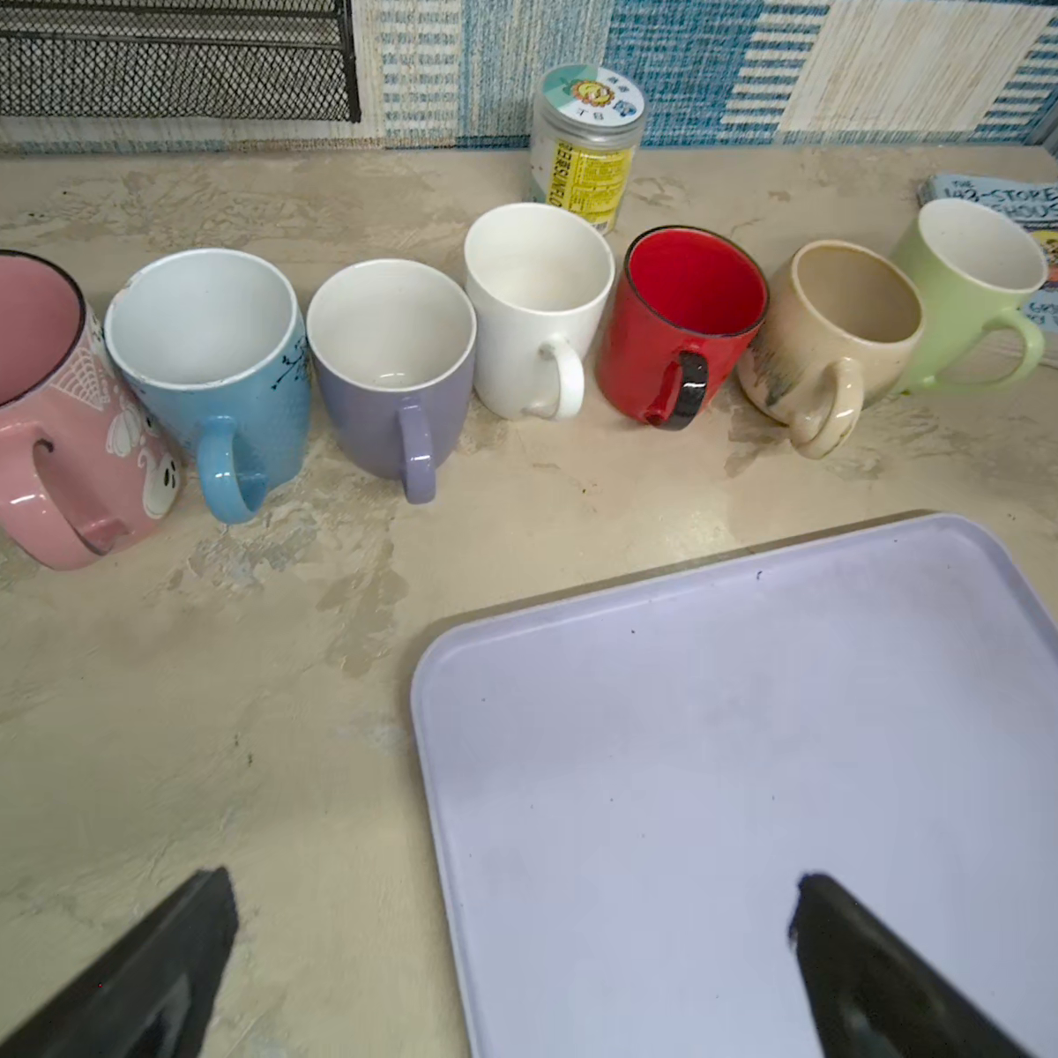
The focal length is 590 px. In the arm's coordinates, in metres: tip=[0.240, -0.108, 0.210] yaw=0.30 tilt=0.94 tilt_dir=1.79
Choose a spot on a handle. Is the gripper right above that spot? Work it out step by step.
Handle: pixel (26, 512)
Going straight down, the gripper lands at: (460, 841)
Gap right in the picture ≈ -0.165 m
Gap up in the picture ≈ 0.102 m
Picture right, in the arm's axes = (cos(yaw), sin(yaw)) = (cos(0.30), sin(0.30)) = (0.955, 0.296)
Picture up, in the arm's axes = (-sin(yaw), cos(yaw)) = (-0.296, 0.955)
Move = gap right × picture right + gap up × picture up = -0.165 × (0.955, 0.296) + 0.102 × (-0.296, 0.955) = (-0.188, 0.049) m
New position = tip + move = (0.240, -0.108) + (-0.188, 0.049) = (0.052, -0.059) m
Length of the move = √((-0.188)² + 0.049²) = 0.194 m
Lined up (within 0.02 m)? 0.194 ≥ 0.02, so no
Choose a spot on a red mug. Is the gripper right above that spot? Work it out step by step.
Red mug: pixel (690, 292)
Going straight down, the gripper lands at: (460, 841)
Gap right in the picture ≈ 0.145 m
Gap up in the picture ≈ 0.306 m
Picture right, in the arm's axes = (cos(yaw), sin(yaw)) = (cos(0.30), sin(0.30)) = (0.955, 0.296)
Picture up, in the arm's axes = (-sin(yaw), cos(yaw)) = (-0.296, 0.955)
Move = gap right × picture right + gap up × picture up = 0.145 × (0.955, 0.296) + 0.306 × (-0.296, 0.955) = (0.048, 0.335) m
New position = tip + move = (0.240, -0.108) + (0.048, 0.335) = (0.288, 0.227) m
Length of the move = √(0.048² + 0.335²) = 0.338 m
Lined up (within 0.02 m)? 0.338 ≥ 0.02, so no
